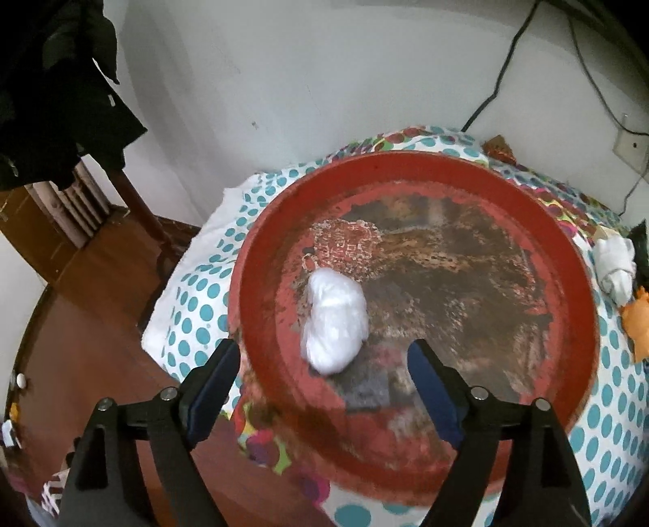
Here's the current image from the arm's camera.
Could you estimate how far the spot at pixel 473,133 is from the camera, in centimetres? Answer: 31.1 cm
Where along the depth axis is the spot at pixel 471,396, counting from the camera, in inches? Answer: 2.6 in
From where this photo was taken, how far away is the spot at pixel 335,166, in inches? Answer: 9.8 in
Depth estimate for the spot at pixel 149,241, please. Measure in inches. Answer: 49.1 in
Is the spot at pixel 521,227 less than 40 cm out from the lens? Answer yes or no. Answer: Yes
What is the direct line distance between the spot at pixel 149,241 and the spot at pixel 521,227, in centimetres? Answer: 166.1 cm
